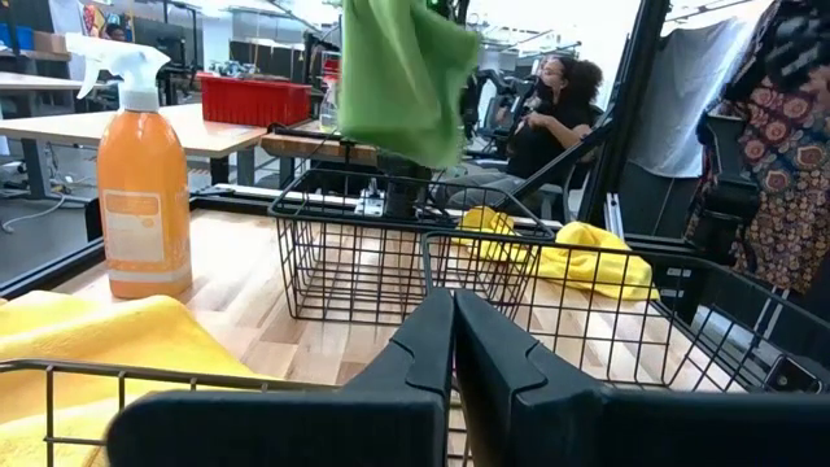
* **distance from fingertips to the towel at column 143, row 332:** 0.335 metres.
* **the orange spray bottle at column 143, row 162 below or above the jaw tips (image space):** Above.
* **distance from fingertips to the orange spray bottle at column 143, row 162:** 0.419 metres.
